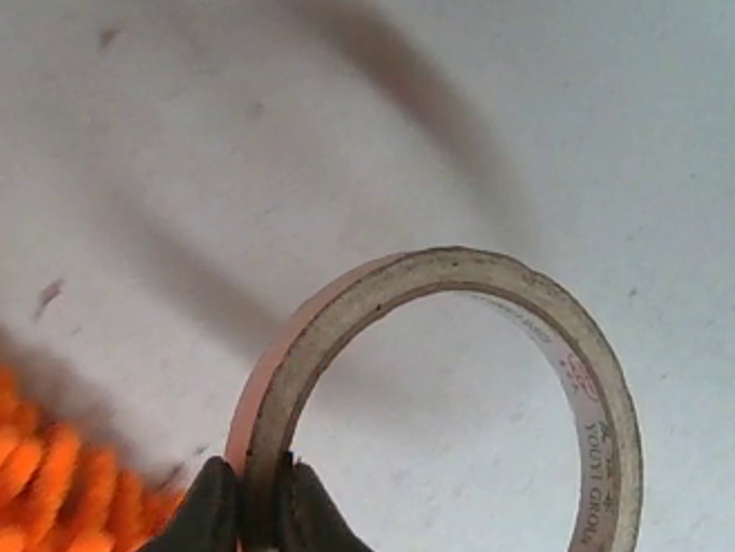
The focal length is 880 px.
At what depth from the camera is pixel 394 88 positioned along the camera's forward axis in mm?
243

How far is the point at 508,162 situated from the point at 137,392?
124mm

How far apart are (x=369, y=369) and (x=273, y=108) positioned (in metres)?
0.07

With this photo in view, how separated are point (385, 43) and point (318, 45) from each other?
0.063ft

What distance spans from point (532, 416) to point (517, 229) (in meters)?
0.06

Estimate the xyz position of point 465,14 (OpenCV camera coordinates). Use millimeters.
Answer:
(26, -70, 251)

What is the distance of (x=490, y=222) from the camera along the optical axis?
26.0 centimetres

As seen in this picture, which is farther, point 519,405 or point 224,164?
point 519,405

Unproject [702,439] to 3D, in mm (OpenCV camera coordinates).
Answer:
(113, 56, 306)

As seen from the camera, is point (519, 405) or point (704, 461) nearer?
point (519, 405)

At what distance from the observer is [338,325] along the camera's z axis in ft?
0.49

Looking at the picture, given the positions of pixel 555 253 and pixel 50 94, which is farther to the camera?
pixel 555 253

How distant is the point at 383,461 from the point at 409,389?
22 mm

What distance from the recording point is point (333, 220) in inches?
9.37

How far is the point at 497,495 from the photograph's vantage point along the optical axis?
10.62 inches

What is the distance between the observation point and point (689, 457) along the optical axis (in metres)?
0.30

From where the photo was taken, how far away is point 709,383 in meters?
0.30

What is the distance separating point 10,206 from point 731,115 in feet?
0.73

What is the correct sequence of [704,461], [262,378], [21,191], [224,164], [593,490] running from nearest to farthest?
[262,378] < [593,490] < [21,191] < [224,164] < [704,461]

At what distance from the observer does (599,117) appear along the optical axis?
275 mm

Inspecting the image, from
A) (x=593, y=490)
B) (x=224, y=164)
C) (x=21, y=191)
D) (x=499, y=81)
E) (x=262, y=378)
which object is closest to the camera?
(x=262, y=378)

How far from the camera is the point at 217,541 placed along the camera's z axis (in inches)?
4.28

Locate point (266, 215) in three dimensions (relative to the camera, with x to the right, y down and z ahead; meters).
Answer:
(-0.026, -0.015, 0.229)
